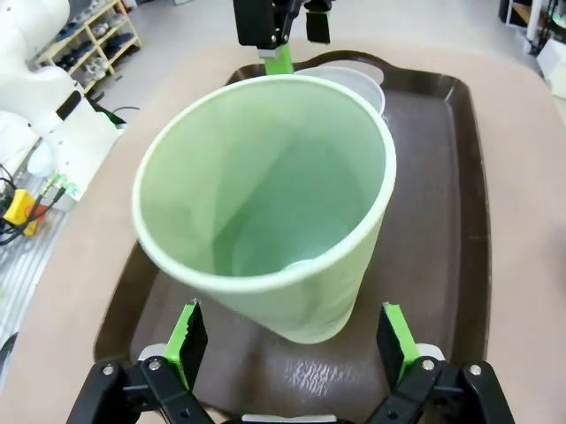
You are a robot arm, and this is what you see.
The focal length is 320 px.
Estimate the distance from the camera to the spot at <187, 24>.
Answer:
Roughly 107 in from the viewpoint.
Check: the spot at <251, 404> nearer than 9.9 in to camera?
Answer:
Yes
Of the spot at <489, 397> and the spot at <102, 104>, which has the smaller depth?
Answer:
The spot at <489, 397> is nearer.
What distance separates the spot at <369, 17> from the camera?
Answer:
Looks like 85 in.
